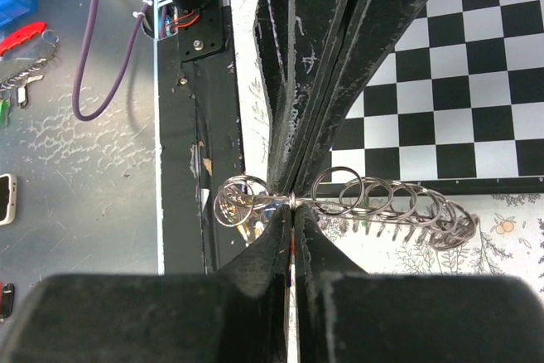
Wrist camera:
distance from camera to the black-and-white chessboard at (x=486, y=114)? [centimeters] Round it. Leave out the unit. 35
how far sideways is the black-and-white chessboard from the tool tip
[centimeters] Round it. right by 19
